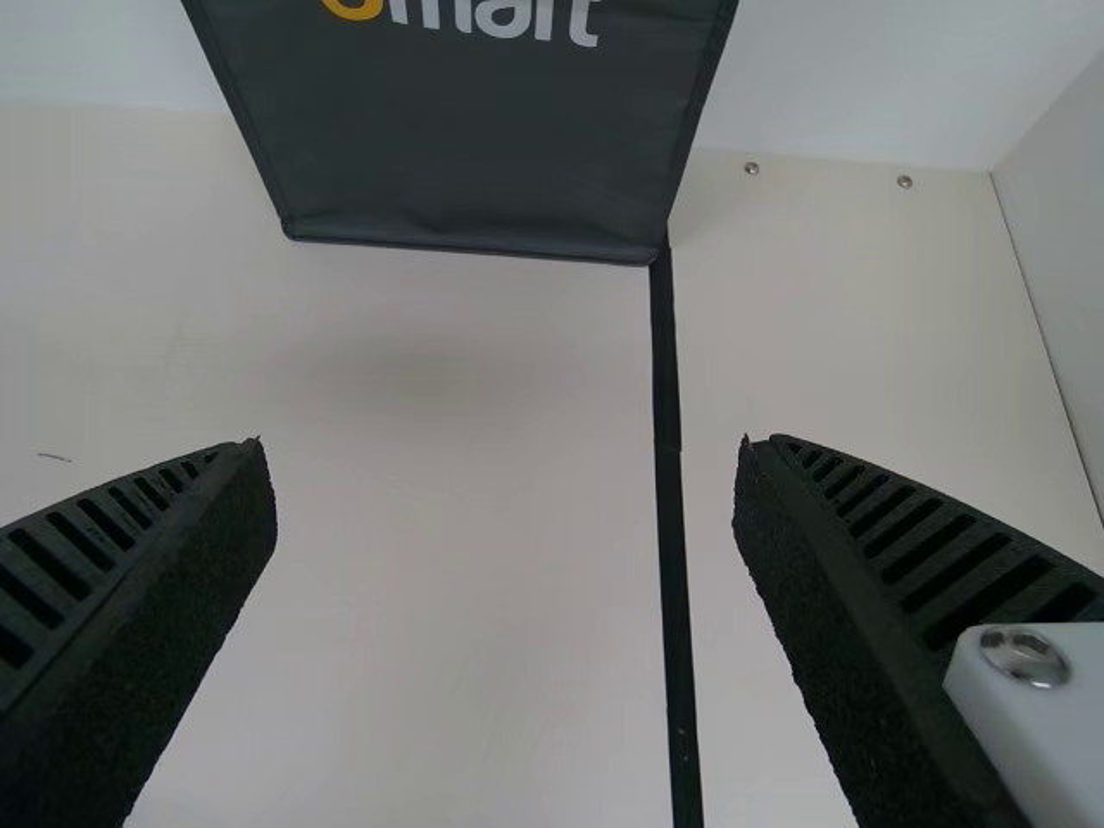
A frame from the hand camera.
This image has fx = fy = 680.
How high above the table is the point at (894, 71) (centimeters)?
Approximately 8.8 centimetres.

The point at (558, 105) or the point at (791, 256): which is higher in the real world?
The point at (558, 105).

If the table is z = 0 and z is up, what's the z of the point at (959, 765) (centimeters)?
Approximately 37.3 centimetres.

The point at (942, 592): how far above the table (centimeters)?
Approximately 36.1 centimetres.

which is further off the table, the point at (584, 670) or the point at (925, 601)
The point at (925, 601).

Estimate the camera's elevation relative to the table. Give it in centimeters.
Approximately 43.5 centimetres.

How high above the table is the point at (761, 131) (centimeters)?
Approximately 1.9 centimetres.

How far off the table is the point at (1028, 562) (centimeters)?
Approximately 36.4 centimetres.

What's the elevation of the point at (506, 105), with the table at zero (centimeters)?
Approximately 13.9 centimetres.

